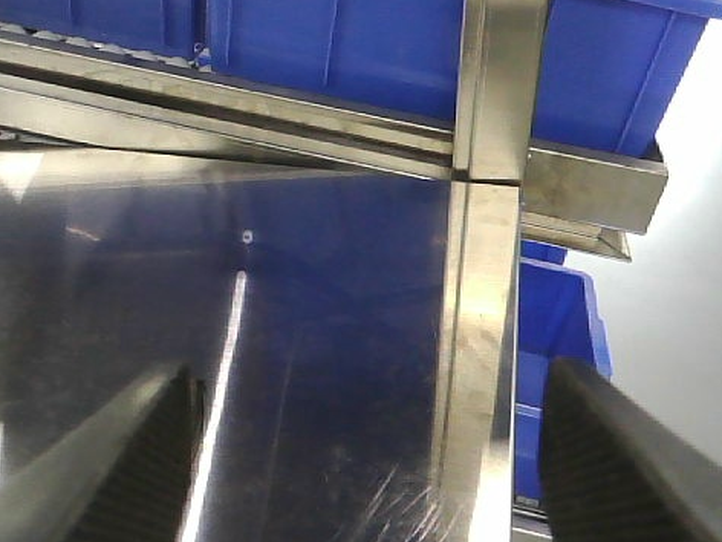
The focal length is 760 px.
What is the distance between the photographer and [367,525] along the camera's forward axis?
37.4cm

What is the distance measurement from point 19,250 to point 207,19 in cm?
30.8

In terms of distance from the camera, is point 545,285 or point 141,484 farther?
point 545,285

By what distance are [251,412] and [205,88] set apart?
1.247ft

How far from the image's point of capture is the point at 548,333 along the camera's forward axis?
4.510 ft

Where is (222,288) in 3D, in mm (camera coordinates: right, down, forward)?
(-96, 12, 529)

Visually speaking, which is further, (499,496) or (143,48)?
(143,48)

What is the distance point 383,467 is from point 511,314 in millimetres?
155

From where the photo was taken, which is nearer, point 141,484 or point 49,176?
point 141,484

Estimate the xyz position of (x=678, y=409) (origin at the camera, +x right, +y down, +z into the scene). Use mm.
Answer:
(639, 278, 1548)

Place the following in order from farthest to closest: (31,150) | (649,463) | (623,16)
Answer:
(31,150) → (623,16) → (649,463)

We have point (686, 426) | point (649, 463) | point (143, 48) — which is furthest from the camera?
point (686, 426)

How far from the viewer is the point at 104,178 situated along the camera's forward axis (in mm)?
656

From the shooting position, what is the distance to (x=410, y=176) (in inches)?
26.89

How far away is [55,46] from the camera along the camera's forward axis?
2.331 feet

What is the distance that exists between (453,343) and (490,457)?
0.299 ft

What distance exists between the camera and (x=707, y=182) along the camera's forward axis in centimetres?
231.1

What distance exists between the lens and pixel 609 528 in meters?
0.095

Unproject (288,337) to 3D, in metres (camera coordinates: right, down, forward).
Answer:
(-0.047, 0.043, 0.488)

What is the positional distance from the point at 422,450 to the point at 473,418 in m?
0.037

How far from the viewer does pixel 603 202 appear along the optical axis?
70.9 centimetres

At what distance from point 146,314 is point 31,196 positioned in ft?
0.658

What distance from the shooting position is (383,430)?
0.423 metres
